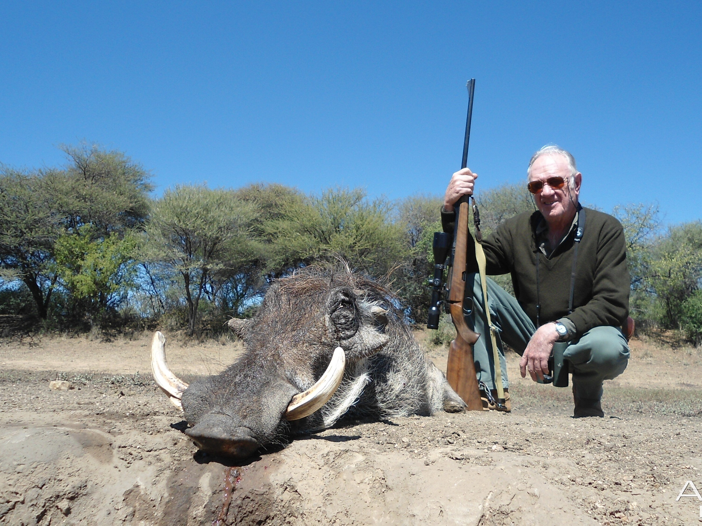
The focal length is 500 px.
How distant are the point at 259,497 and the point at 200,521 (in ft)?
0.84

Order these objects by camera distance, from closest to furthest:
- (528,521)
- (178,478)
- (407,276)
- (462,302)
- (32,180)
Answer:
(528,521)
(178,478)
(462,302)
(407,276)
(32,180)

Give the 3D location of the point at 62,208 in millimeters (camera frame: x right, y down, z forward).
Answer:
(-10487, -1998, 19363)

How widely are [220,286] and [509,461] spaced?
59.5 feet

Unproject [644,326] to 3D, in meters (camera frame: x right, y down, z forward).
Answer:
(12.98, 2.79, 21.24)

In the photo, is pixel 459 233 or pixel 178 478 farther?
pixel 459 233

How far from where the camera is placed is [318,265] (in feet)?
15.1

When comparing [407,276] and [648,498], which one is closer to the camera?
[648,498]

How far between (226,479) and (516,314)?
288cm

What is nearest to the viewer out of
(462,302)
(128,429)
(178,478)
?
(178,478)

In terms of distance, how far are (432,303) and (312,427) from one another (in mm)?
1649

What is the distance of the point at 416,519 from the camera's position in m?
2.05

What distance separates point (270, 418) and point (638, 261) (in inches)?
897

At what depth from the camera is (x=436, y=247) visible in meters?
4.30

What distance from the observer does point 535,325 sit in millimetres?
4243

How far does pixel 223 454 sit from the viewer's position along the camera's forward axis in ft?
7.68

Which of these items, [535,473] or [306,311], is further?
[306,311]

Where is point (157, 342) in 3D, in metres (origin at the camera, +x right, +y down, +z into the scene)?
(-1.11, 0.46, 3.00)

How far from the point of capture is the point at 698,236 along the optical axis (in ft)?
74.6

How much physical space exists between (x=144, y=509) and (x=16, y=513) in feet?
1.80

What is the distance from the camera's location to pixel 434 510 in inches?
81.0

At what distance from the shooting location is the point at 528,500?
81.2 inches

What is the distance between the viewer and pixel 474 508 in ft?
6.71
